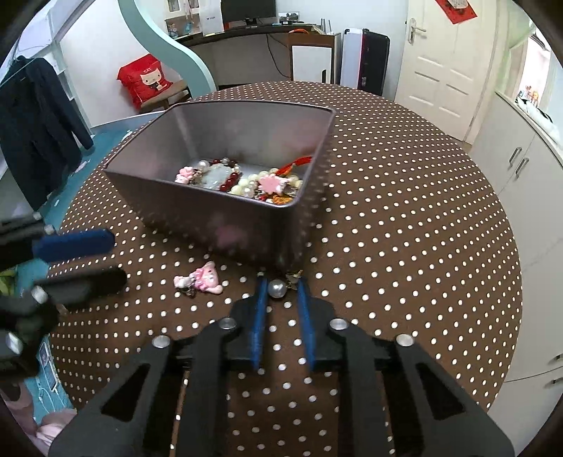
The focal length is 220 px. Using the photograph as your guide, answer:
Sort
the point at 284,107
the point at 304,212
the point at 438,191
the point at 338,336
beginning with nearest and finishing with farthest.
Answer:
the point at 338,336, the point at 304,212, the point at 284,107, the point at 438,191

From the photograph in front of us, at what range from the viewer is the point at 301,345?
4.48 inches

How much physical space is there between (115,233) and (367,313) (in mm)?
225

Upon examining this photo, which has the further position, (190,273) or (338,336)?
(190,273)

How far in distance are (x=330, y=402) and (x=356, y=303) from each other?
0.211 ft

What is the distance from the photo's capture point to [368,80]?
1.21m

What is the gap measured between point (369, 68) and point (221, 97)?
1.41 m

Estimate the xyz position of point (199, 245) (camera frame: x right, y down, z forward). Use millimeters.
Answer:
(-60, 11, 150)

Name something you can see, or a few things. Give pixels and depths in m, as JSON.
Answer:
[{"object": "brown dotted tablecloth", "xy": [404, 228], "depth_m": 0.153}, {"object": "pink charm hair clip", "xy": [201, 280], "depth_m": 0.131}, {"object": "grey metal tin", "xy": [225, 122], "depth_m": 0.163}, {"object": "silver pearl pendant", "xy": [277, 288], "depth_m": 0.124}]

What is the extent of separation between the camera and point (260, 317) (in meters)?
0.09

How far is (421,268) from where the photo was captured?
13.3 centimetres

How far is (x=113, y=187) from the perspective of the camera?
0.689 feet

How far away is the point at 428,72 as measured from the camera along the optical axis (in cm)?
115.5

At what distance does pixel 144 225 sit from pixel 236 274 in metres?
0.10

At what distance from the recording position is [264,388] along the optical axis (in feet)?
0.33

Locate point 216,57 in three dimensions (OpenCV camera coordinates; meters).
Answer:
(-0.689, -1.824, 1.687)

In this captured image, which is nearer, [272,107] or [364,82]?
[272,107]

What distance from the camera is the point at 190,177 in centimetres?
16.0
